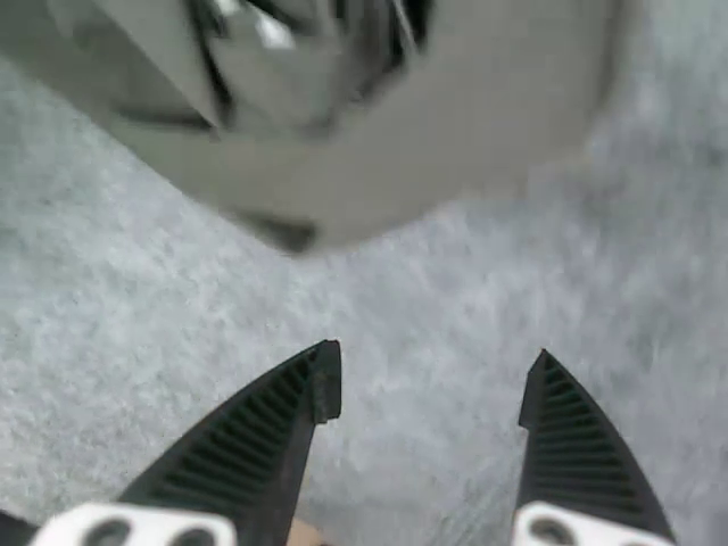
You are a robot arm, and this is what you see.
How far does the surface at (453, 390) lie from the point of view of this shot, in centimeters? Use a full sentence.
The surface at (453, 390) has a depth from the camera of 23.5 cm.
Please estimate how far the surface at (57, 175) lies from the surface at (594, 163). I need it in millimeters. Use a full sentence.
The surface at (594, 163) lies at a distance from the surface at (57, 175) of about 211 mm.
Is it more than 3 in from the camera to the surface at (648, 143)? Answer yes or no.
Yes.
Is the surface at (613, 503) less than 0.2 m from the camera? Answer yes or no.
Yes.
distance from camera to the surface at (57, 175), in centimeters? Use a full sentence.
Looking through the camera, the surface at (57, 175) is about 20.3 cm away.
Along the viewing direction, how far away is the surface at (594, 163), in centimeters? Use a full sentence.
The camera sees the surface at (594, 163) at a depth of 20.2 cm.
